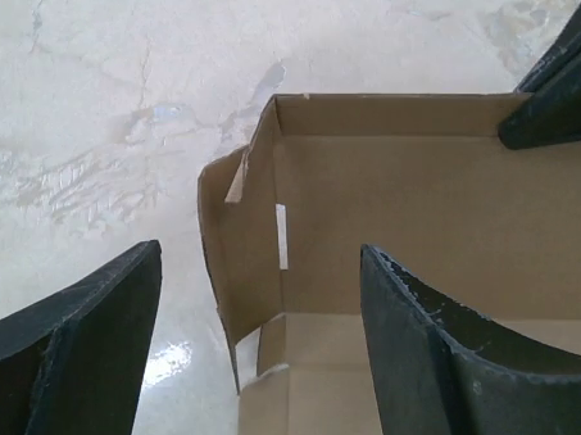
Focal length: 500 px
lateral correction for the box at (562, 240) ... Right 0.14 m
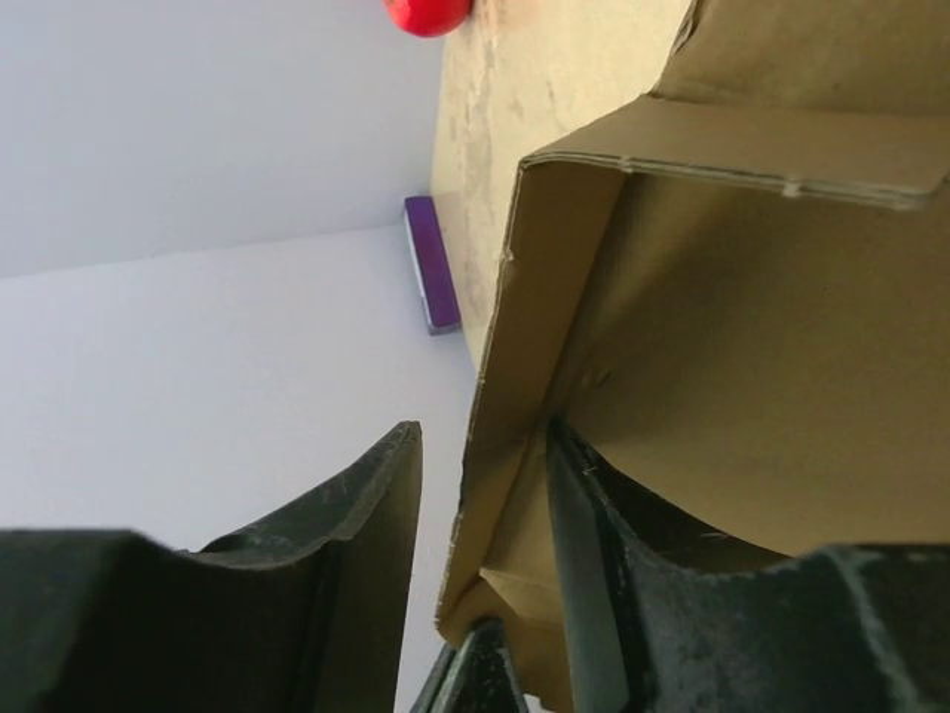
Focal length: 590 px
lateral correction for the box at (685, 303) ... Right 0.05 m
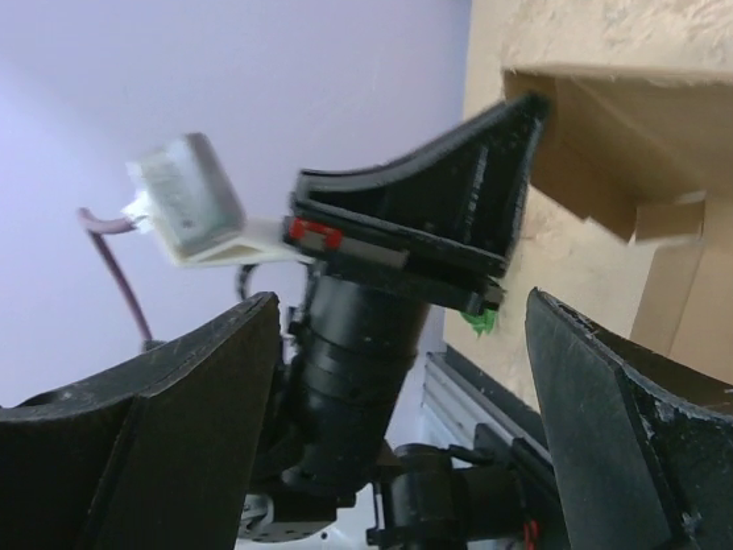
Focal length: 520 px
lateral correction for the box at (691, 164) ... Right 0.15 m
